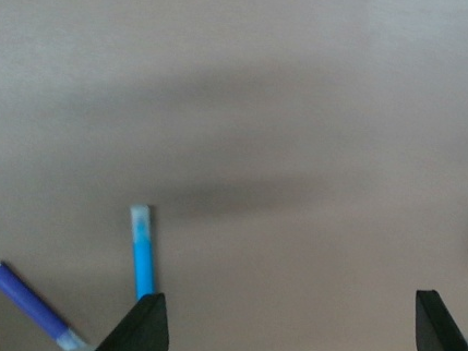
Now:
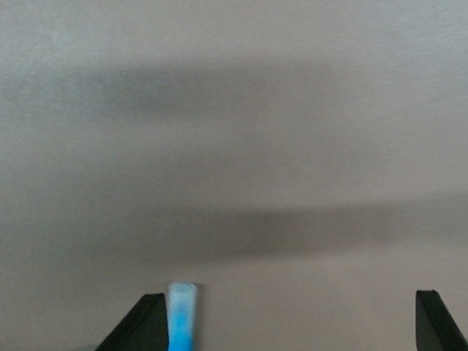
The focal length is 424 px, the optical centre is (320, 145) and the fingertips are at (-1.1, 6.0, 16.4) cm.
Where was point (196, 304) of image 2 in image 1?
[151, 219]
